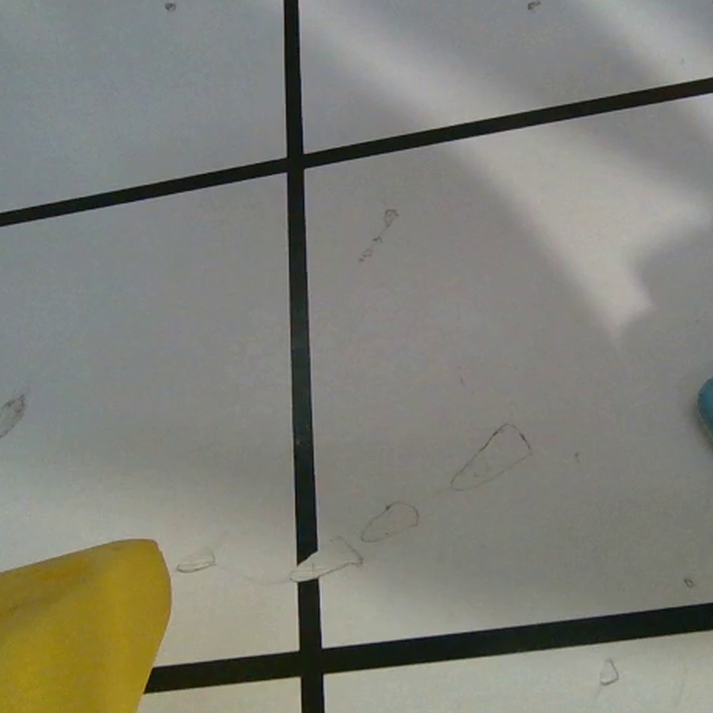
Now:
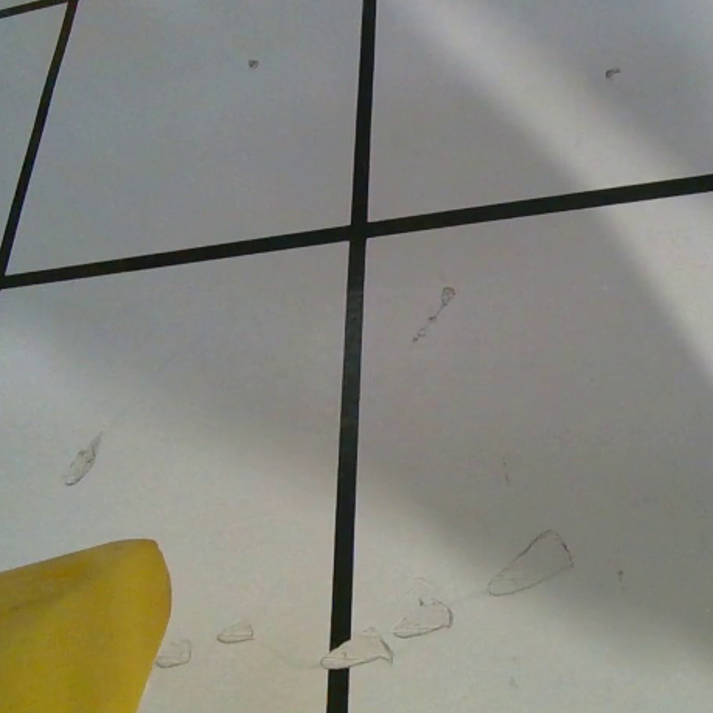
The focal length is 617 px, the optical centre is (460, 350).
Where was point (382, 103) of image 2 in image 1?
[310, 40]
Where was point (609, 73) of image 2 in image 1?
[531, 6]
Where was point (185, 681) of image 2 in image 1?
hidden
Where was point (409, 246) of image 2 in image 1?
[348, 173]
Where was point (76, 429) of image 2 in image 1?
[3, 381]
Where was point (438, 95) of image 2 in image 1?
[366, 31]
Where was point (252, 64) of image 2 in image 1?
[169, 7]
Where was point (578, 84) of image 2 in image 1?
[502, 16]
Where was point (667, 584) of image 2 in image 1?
[620, 461]
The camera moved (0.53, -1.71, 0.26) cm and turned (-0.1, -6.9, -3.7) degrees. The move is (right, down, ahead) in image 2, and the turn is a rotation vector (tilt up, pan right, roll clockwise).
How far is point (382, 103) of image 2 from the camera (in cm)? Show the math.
In image 1: (310, 40)
Lens distortion: small
With the camera's turn undone = (310, 40) rotated by (0.1, 6.9, 3.7) degrees = (406, 38)
Disparity in y = 38 - 103 = -65 px
Pixels from centre = 38 - 350 = -312 px
Depth = (focal length * move down - pixels from centre * move ahead) / disparity = (617 * (-1.71) - (-312) * 0.26) / (-65) = (-1055.07 - (-81.12)) / (-65) = -973.95 / (-65) = 15.0 cm
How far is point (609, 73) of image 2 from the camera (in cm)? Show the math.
In image 1: (531, 6)
Lens distortion: small
With the camera's turn undone = (531, 6) rotated by (0.1, 6.9, 3.7) degrees = (631, 4)
Disparity in y = 4 - 73 = -69 px
Pixels from centre = 4 - 350 = -346 px
Depth = (focal length * move down - pixels from centre * move ahead) / disparity = (617 * (-1.71) - (-346) * 0.26) / (-69) = (-1055.07 - (-89.96)) / (-69) = -965.11 / (-69) = 14.0 cm
